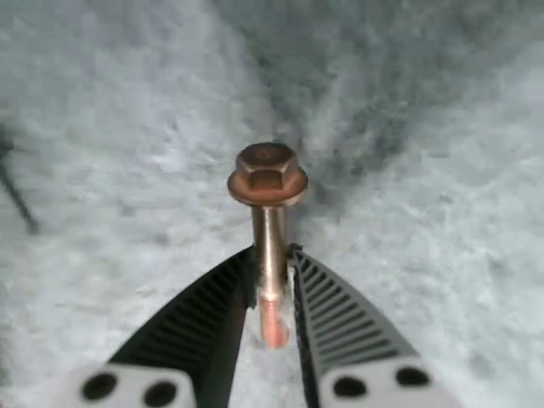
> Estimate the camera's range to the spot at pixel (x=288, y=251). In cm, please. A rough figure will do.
13 cm
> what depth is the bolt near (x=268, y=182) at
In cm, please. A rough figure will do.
10 cm
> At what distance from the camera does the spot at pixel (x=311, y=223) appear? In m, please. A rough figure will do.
0.13 m
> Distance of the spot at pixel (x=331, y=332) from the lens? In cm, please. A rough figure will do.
9 cm
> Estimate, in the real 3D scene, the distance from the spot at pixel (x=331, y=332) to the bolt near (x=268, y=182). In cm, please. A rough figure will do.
4 cm
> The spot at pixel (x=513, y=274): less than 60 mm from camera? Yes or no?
no
